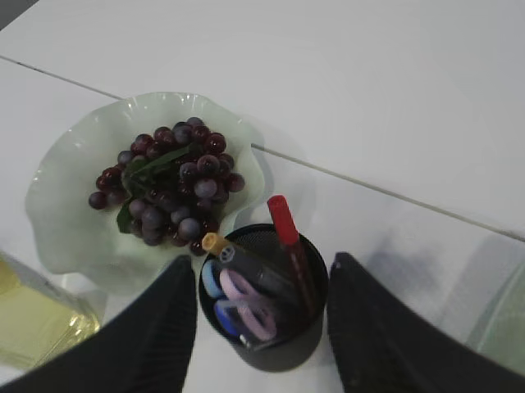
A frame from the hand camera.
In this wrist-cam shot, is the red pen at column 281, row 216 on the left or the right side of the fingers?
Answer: That's right.
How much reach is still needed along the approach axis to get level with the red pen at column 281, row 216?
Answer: I'd say 117mm.
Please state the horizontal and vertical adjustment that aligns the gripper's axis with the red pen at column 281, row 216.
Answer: It's 15mm to the right and 50mm down in the gripper's frame.
